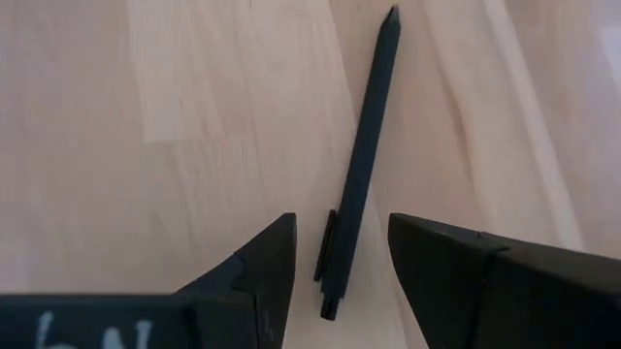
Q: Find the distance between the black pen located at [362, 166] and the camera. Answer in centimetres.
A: 14.3 centimetres
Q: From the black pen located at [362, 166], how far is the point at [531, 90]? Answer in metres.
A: 0.105 metres
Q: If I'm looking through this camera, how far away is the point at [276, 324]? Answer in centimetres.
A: 8.3 centimetres
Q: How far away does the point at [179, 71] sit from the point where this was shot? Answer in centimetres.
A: 14.7 centimetres
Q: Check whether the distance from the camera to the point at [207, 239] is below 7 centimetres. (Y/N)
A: N
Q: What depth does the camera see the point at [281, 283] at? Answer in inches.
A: 3.4 inches
